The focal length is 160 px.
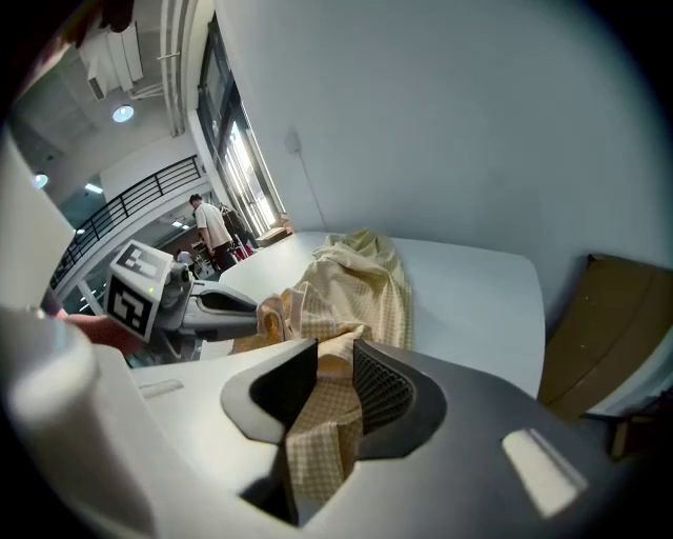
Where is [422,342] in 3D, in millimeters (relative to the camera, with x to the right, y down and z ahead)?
(108, 99, 171)

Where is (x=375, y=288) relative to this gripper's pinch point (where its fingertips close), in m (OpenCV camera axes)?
(0.081, -0.006, 0.175)

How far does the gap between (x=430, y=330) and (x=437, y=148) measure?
46.2cm

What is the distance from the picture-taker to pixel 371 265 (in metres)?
0.283

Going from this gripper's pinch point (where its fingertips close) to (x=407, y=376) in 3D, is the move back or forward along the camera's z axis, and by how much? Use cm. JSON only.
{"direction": "back", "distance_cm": 4.9}

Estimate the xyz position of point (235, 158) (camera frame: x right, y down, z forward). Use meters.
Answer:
(-1.652, -1.728, 2.087)

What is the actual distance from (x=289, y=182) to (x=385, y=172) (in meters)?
0.649

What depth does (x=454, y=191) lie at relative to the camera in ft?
1.214

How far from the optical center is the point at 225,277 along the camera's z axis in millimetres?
743

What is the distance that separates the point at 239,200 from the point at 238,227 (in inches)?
23.44

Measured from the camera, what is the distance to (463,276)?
24.5 centimetres

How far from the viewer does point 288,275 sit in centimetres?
49.5

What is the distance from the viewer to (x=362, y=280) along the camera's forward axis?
0.305 meters

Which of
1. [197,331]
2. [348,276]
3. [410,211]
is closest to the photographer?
[197,331]

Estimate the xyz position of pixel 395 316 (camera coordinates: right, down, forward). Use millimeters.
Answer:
(86, 75, 210)

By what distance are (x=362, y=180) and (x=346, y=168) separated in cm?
8.7

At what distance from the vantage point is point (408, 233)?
54.7 cm

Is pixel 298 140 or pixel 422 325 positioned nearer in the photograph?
pixel 422 325

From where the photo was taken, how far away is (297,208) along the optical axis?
101.1cm

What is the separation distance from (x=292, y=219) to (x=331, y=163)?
600mm

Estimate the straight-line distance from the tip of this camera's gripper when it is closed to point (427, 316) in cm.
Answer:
17.2

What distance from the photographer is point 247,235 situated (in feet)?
10.898

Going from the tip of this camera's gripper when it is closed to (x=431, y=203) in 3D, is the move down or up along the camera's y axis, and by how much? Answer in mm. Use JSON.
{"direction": "up", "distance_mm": 239}

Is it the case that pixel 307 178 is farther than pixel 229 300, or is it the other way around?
pixel 307 178

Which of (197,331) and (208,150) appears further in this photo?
(208,150)

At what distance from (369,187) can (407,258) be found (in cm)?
34.1

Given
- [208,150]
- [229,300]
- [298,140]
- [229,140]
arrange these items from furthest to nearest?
1. [208,150]
2. [229,140]
3. [298,140]
4. [229,300]
